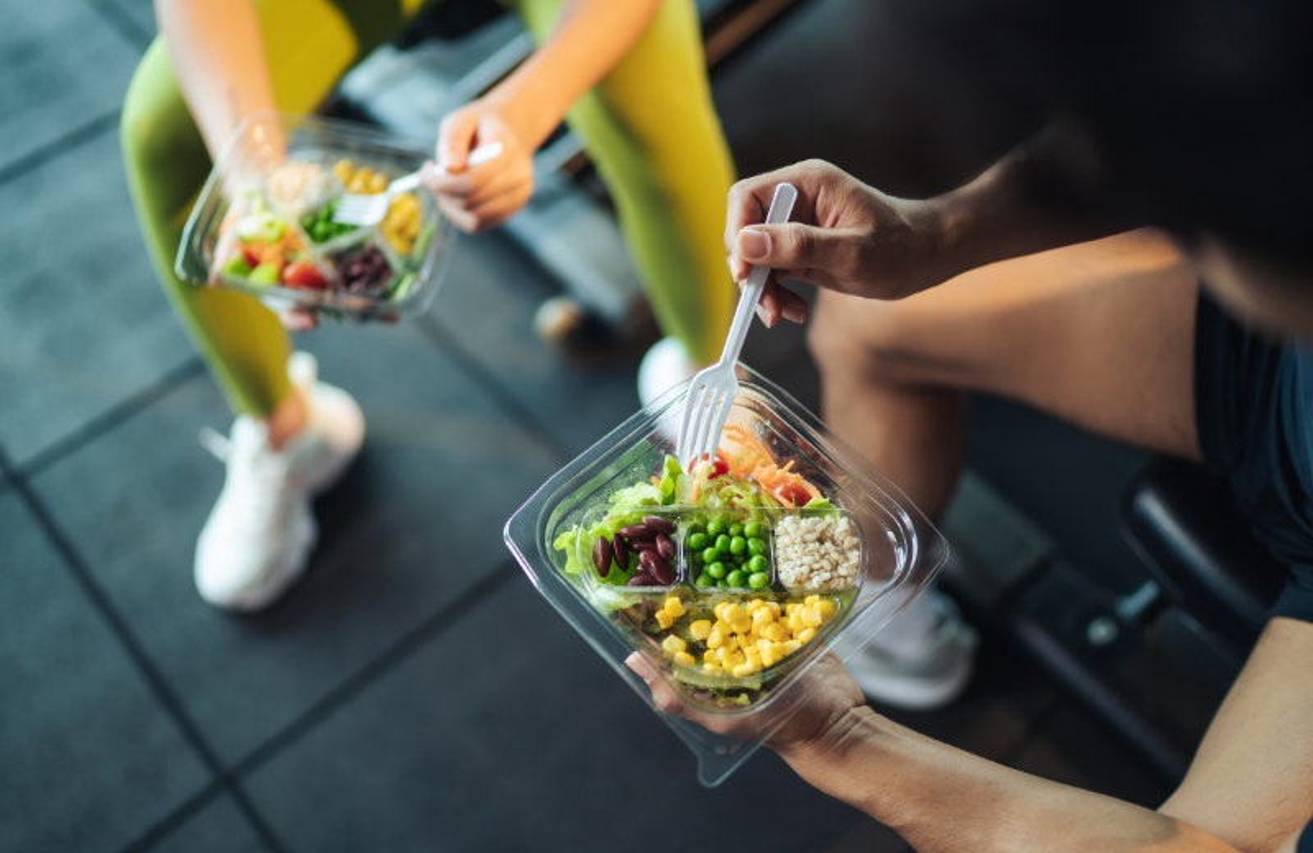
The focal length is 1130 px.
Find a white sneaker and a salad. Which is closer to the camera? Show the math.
White sneaker: at (274, 497), depth: about 97.8 cm
Salad: at (718, 566), depth: about 54.7 cm
Compare the depths: 54.7 < 97.8
Answer: salad
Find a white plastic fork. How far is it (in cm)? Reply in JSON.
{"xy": [721, 374], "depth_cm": 57.2}
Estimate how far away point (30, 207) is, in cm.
122.8
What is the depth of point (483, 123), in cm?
72.0
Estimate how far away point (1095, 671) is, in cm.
92.1
